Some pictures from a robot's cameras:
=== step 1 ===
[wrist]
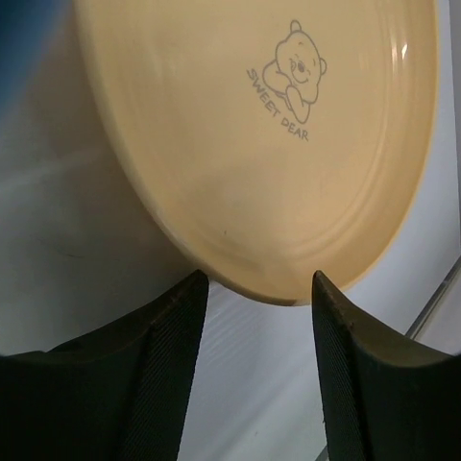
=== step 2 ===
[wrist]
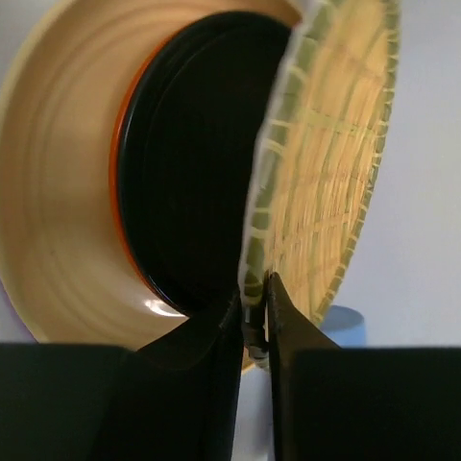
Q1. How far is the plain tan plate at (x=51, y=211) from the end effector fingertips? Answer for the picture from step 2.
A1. around 3.7 in

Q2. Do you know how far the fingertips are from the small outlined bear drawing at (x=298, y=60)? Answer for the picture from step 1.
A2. around 3.8 in

